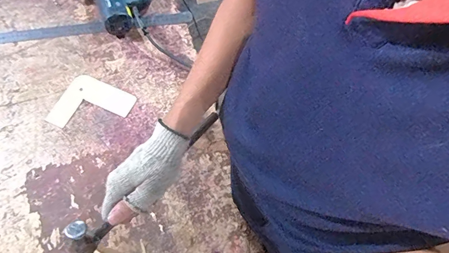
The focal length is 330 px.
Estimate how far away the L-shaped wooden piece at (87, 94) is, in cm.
68.5
